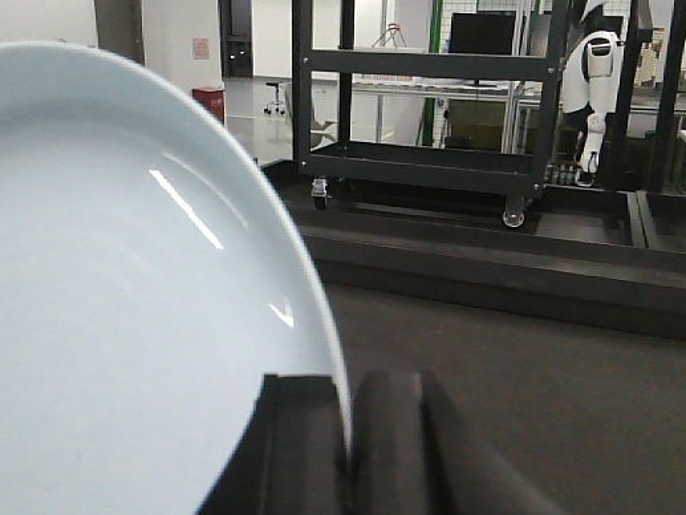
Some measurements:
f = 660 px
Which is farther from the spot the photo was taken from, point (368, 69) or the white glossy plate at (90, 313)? Point (368, 69)
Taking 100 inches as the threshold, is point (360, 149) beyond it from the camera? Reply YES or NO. NO
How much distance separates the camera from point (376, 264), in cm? Around 107.1 centimetres
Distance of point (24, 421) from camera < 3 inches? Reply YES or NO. NO
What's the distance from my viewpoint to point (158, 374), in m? Around 0.168 metres
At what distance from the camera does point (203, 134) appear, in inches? Around 6.2 inches
